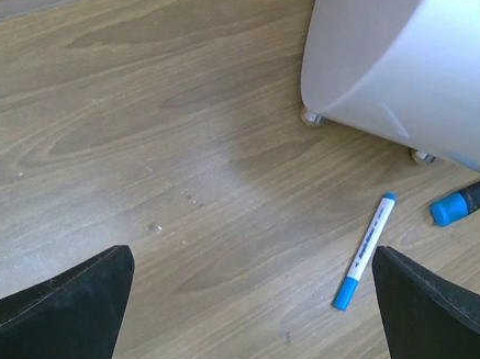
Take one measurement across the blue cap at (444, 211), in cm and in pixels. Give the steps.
Real size ≈ 3.6 cm
Opposite edges: (433, 217), (464, 202)
Size in the image = sqrt((464 - 433)^2 + (217 - 202)^2) = 34 px
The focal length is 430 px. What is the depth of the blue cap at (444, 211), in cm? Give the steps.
Distance from the camera = focal length * real size / size in the image = 430 * 3.6 / 34 = 45.5 cm
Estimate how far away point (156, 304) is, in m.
0.350
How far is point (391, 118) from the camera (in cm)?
29.0
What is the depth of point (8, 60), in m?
0.336
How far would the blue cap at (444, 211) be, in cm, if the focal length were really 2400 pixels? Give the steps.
Distance from the camera = focal length * real size / size in the image = 2400 * 3.6 / 34 = 254.1 cm
